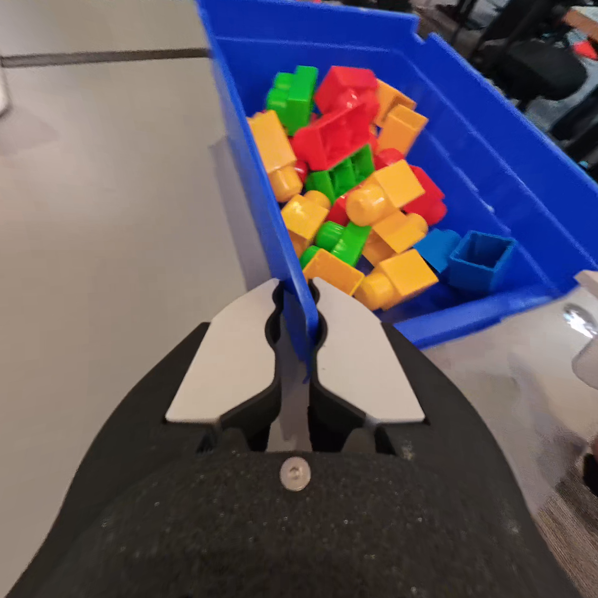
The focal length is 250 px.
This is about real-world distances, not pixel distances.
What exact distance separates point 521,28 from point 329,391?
1979 millimetres

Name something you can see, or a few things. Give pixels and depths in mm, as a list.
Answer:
- grey table (97, 226): 204 mm
- blue bin (505, 155): 200 mm

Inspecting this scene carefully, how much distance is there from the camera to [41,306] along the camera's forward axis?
0.560 feet

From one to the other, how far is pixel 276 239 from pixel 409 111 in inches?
8.71

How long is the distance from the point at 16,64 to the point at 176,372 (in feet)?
1.425

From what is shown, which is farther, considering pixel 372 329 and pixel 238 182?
pixel 238 182

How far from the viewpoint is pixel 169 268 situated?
7.84 inches

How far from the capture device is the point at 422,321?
0.492ft

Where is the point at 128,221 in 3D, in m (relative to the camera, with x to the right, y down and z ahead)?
(-0.144, -0.065, 0.212)

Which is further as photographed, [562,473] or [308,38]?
[308,38]

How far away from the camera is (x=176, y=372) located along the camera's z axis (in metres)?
0.075

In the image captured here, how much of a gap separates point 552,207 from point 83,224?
1.168 feet

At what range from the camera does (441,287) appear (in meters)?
0.225

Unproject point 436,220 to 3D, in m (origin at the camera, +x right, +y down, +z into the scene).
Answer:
(0.125, -0.072, 0.229)

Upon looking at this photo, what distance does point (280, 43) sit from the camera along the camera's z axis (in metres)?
0.225

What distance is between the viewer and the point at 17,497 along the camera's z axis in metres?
0.129

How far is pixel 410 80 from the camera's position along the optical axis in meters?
0.259
